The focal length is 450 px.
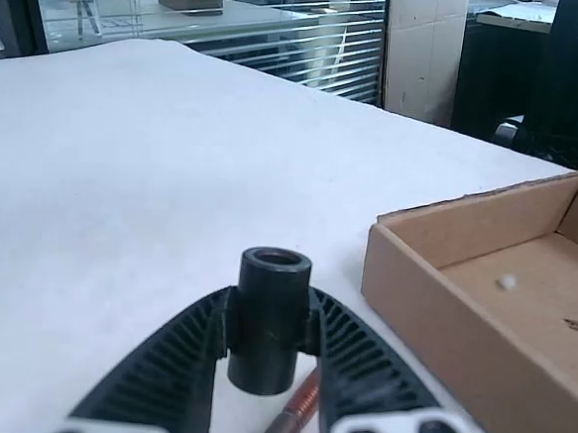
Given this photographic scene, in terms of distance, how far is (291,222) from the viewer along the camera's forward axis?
290 millimetres

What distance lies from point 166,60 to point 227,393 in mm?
573

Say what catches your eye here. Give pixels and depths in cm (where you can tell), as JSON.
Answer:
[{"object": "bare copper bolt", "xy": [291, 418], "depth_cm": 14.5}, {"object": "upright black sleeve", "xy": [272, 274], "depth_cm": 11.3}, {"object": "box", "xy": [458, 285]}]

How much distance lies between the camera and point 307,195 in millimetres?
323

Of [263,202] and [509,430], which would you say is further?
[263,202]

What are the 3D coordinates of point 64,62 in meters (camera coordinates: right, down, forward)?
(-0.300, -0.206, 0.606)

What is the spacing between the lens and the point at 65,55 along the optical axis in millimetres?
639

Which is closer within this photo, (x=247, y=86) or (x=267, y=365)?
(x=267, y=365)

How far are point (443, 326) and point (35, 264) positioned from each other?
0.690 ft

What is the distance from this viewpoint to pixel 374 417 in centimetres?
7.7

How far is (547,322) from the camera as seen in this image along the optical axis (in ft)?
0.66

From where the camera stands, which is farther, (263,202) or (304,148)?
(304,148)

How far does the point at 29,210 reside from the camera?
289 millimetres

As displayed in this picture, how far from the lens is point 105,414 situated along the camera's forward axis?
0.255 ft

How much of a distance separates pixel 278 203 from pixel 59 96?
0.32 meters

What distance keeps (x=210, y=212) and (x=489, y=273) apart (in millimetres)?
172

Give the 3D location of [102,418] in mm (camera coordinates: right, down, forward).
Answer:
(-32, 35, 77)

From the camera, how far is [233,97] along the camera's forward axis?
1.686ft
